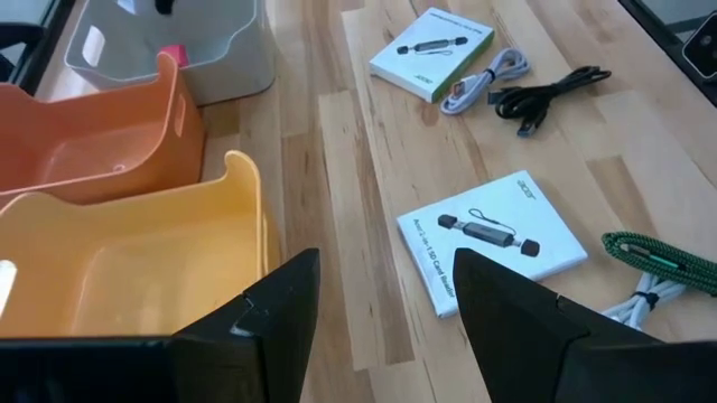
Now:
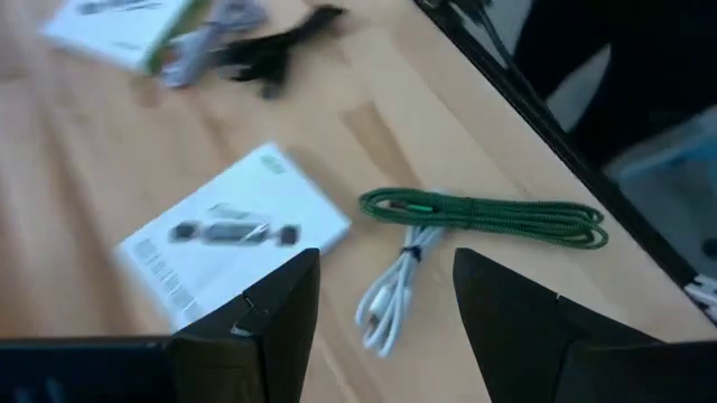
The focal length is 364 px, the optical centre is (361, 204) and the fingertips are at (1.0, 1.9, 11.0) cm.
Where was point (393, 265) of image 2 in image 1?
[624, 303]
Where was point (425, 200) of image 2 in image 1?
[671, 256]
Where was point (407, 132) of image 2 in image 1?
[653, 190]
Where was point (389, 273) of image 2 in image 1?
[618, 309]
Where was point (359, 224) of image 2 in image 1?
[592, 256]
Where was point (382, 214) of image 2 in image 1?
[622, 256]
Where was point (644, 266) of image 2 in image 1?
out of view
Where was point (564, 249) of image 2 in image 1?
out of view
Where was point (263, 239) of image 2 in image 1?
[509, 244]
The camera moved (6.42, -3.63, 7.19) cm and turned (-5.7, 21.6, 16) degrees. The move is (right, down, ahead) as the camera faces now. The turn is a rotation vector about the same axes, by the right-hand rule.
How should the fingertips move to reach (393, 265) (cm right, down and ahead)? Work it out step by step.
Same point in image 1: (624, 303)
Lens distortion: small
Corrected for the turn = (624, 303) rotated by (5.7, -21.6, -16) degrees = (462, 207)
Disparity in x = 462 - 393 = 69 px
Pixels from centre = 462 - 361 = 101 px
Depth = (focal length * move right - pixels from centre * move ahead) / disparity = (364 * 6.42 - 101 * 7.19) / 69 = (2336.88 - 726.19) / 69 = 1610.69 / 69 = 23.3 cm
Right of the camera = (x - centre x) * depth / focal length = (393 - 361) * 23.3 / 364 = 2.0 cm
Down from the camera = (y - centre y) * depth / focal length = (265 - 204) * 23.3 / 364 = 3.9 cm
From the fingertips = (right, down, depth) - fingertips = (2.0, 3.9, 23.3) - (1.0, 1.9, 11.0) = (1.0, 2.0, 12.3) cm
Between the fingers? no
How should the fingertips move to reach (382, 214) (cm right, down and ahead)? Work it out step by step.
Same point in image 1: (622, 256)
Lens distortion: small
Corrected for the turn = (622, 256) rotated by (5.7, -21.6, -16) degrees = (452, 170)
Disparity in x = 452 - 382 = 70 px
Pixels from centre = 452 - 361 = 91 px
Depth = (focal length * move right - pixels from centre * move ahead) / disparity = (364 * 6.42 - 91 * 7.19) / 70 = (2336.88 - 654.29) / 70 = 1682.59 / 70 = 24.0 cm
Right of the camera = (x - centre x) * depth / focal length = (382 - 361) * 24.0 / 364 = 1.4 cm
Down from the camera = (y - centre y) * depth / focal length = (214 - 204) * 24.0 / 364 = 0.7 cm
From the fingertips = (right, down, depth) - fingertips = (1.4, 0.7, 24.0) - (1.0, 1.9, 11.0) = (0.4, -1.2, 13.0) cm
Between the fingers? no
